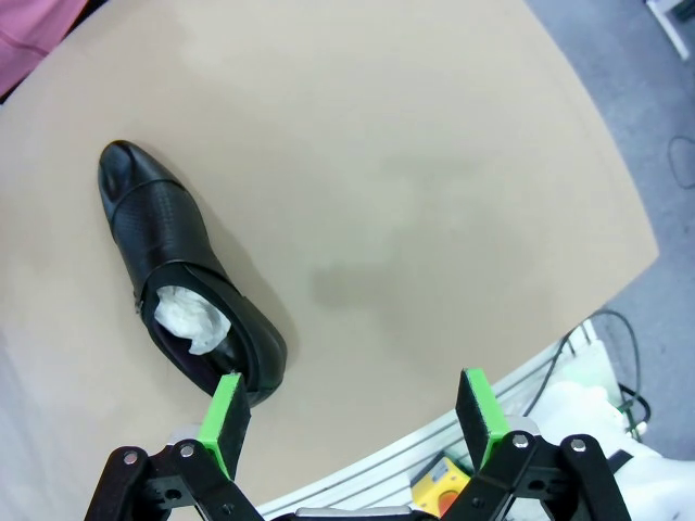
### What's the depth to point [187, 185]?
347 mm

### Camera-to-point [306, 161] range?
344 mm

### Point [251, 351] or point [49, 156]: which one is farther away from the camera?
point [49, 156]

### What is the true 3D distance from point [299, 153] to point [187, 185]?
111 mm

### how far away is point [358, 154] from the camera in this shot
343 mm

